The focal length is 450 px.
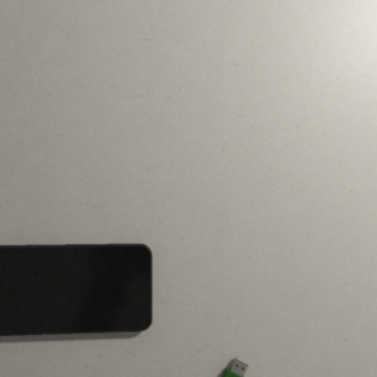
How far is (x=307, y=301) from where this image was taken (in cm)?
40.1

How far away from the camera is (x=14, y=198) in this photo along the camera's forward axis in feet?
1.209

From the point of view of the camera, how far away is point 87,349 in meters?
0.372

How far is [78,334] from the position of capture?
0.371 metres

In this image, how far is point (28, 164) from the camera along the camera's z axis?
371 mm

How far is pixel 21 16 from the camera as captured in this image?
37.5 cm

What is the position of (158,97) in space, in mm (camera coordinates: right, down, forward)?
(-26, -80, 389)

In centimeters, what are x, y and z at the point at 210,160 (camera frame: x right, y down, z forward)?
(1.8, -2.4, 39.4)

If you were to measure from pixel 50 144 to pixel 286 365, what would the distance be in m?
0.280

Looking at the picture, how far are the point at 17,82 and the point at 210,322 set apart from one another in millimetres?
262

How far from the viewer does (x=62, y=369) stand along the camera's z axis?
369 mm

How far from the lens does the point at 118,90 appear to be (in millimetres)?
385

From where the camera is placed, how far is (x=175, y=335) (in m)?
0.383

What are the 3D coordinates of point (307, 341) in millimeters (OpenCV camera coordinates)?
(104, 134, 399)
